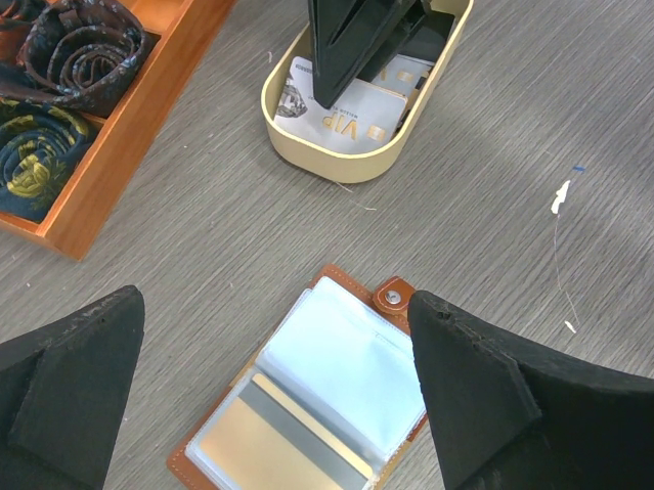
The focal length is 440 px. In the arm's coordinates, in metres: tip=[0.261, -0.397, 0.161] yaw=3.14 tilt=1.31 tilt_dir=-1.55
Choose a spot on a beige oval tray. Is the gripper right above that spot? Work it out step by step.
Beige oval tray: at (327, 162)
Spot straight below the gripper: (295, 366)
Offset right in the image ~ 0.025 m
Offset up in the image ~ 0.125 m
Image right, in the arm's axes = (cos(yaw), sin(yaw)) = (cos(3.14), sin(3.14)) = (-1.000, 0.002)
Image up, in the arm's axes = (-sin(yaw), cos(yaw)) = (-0.002, -1.000)
Move = offset right * image right + offset up * image up = 0.025 * (-1.000, 0.002) + 0.125 * (-0.002, -1.000) = (-0.025, -0.125) m
New position = tip + move = (0.261, -0.397) + (-0.025, -0.125) = (0.236, -0.522) m
Length of the move = sqrt((-0.025)**2 + (-0.125)**2) = 0.127 m
Lined up (within 0.02 m)? 0.127 >= 0.02, so no
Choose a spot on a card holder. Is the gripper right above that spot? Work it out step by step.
Card holder: at (314, 403)
Spot straight below the gripper: (295, 366)
Offset right in the image ~ 0.011 m
Offset up in the image ~ -0.021 m
Image right, in the arm's axes = (cos(yaw), sin(yaw)) = (cos(3.14), sin(3.14)) = (-1.000, 0.002)
Image up, in the arm's axes = (-sin(yaw), cos(yaw)) = (-0.002, -1.000)
Move = offset right * image right + offset up * image up = 0.011 * (-1.000, 0.002) + (-0.021) * (-0.002, -1.000) = (-0.011, 0.021) m
New position = tip + move = (0.261, -0.397) + (-0.011, 0.021) = (0.250, -0.376) m
Length of the move = sqrt((-0.011)**2 + 0.021**2) = 0.024 m
Lined up (within 0.02 m)? 0.024 >= 0.02, so no
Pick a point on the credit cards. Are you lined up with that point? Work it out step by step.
Credit cards: at (351, 114)
Spot straight below the gripper: (295, 366)
Offset right in the image ~ 0.045 m
Offset up in the image ~ 0.175 m
Image right, in the arm's axes = (cos(yaw), sin(yaw)) = (cos(3.14), sin(3.14)) = (-1.000, 0.002)
Image up, in the arm's axes = (-sin(yaw), cos(yaw)) = (-0.002, -1.000)
Move = offset right * image right + offset up * image up = 0.045 * (-1.000, 0.002) + 0.175 * (-0.002, -1.000) = (-0.045, -0.175) m
New position = tip + move = (0.261, -0.397) + (-0.045, -0.175) = (0.216, -0.572) m
Length of the move = sqrt((-0.045)**2 + (-0.175)**2) = 0.181 m
Lined up (within 0.02 m)? 0.181 >= 0.02, so no
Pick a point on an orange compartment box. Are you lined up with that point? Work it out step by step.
Orange compartment box: at (117, 173)
Spot straight below the gripper: (295, 366)
Offset right in the image ~ -0.126 m
Offset up in the image ~ 0.137 m
Image right, in the arm's axes = (cos(yaw), sin(yaw)) = (cos(3.14), sin(3.14)) = (-1.000, 0.002)
Image up, in the arm's axes = (-sin(yaw), cos(yaw)) = (-0.002, -1.000)
Move = offset right * image right + offset up * image up = -0.126 * (-1.000, 0.002) + 0.137 * (-0.002, -1.000) = (0.126, -0.137) m
New position = tip + move = (0.261, -0.397) + (0.126, -0.137) = (0.387, -0.534) m
Length of the move = sqrt(0.126**2 + (-0.137)**2) = 0.186 m
Lined up (within 0.02 m)? 0.186 >= 0.02, so no
